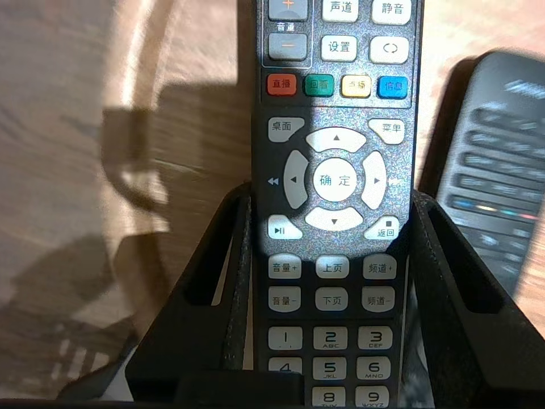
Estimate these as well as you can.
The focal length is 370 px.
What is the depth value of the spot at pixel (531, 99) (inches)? 5.4 in, roughly.
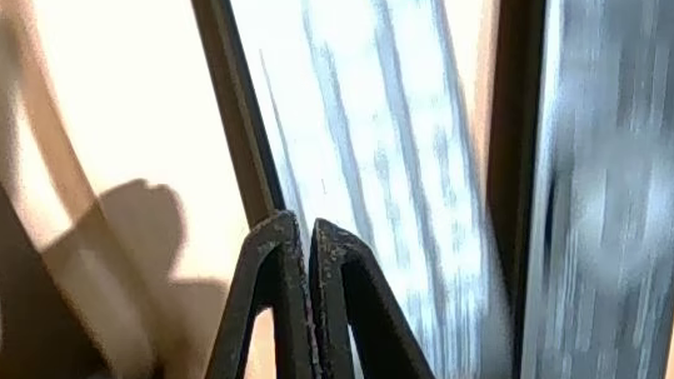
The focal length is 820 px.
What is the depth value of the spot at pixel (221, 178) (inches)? 7.5 in, roughly.
